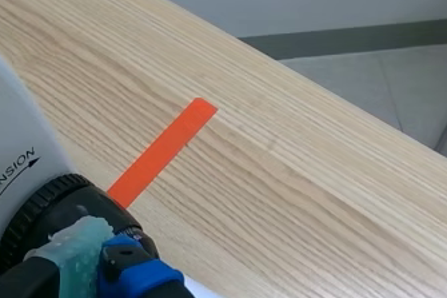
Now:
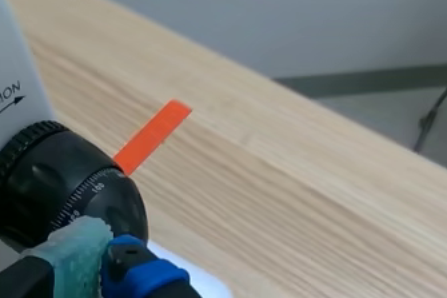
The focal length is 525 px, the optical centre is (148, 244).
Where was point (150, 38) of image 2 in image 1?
[176, 25]
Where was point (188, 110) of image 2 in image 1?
[214, 110]
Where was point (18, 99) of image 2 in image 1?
[32, 162]
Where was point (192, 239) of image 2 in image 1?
[213, 252]
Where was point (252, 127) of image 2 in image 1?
[280, 129]
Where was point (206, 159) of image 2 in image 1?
[230, 165]
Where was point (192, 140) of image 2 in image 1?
[217, 144]
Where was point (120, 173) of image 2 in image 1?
[136, 236]
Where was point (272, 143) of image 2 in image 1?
[300, 147]
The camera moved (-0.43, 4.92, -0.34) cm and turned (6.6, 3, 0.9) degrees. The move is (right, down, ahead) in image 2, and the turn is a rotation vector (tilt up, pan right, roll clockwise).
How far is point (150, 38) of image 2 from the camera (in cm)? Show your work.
Match in image 1: (176, 25)
Lens distortion: small
With the camera's turn undone = (176, 25) rotated by (-6.6, -3, -0.9) degrees = (145, 93)
Shift in y = 93 − 38 = 55 px
Pixels from centre = 93 − 244 = -151 px
Depth = (focal length × move down − pixels from centre × move ahead) ÷ shift = (525 × 4.92 − (-151) × (-0.34)) ÷ 55 = (2583 − 51.34) ÷ 55 = 2531.66 ÷ 55 = 46.0 cm
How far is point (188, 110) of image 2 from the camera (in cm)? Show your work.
Match in image 1: (214, 110)
Lens distortion: small
With the camera's turn undone = (214, 110) rotated by (-6.6, -3, -0.9) degrees = (183, 173)
Shift in y = 173 − 110 = 63 px
Pixels from centre = 173 − 244 = -71 px
Depth = (focal length × move down − pixels from centre × move ahead) ÷ shift = (525 × 4.92 − (-71) × (-0.34)) ÷ 63 = (2583 − 24.14) ÷ 63 = 2558.86 ÷ 63 = 40.6 cm
